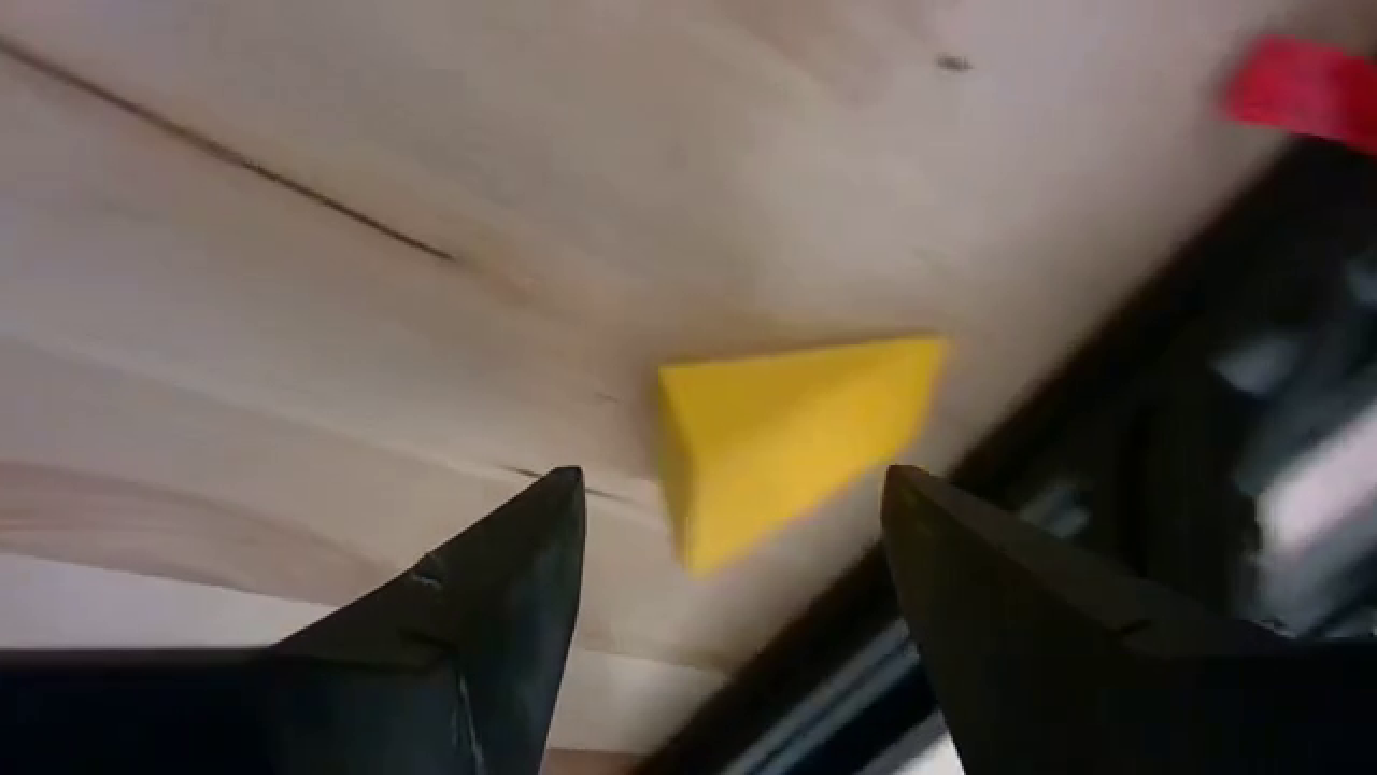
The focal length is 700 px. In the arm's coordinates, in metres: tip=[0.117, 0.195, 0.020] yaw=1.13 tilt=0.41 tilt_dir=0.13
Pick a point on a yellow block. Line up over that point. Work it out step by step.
Yellow block: pixel (795, 431)
Spot straight below the gripper: (729, 442)
Error right in the picture ≈ 0.014 m
Error up in the picture ≈ -0.006 m
Picture right, in the arm's axes = (cos(yaw), sin(yaw)) = (cos(1.13), sin(1.13)) = (0.427, 0.904)
Picture up, in the arm's axes = (-sin(yaw), cos(yaw)) = (-0.904, 0.427)
Move = error right * picture right + error up * picture up = 0.014 * (0.427, 0.904) + (-0.006) * (-0.904, 0.427) = (0.011, 0.010) m
Target = tip + move = (0.117, 0.195) + (0.011, 0.010) = (0.128, 0.205) m
Distance to move = sqrt(0.011^2 + 0.010^2) = 0.015 m
Lined up to begin with (within 0.02 m)? 0.015 < 0.02, so yes
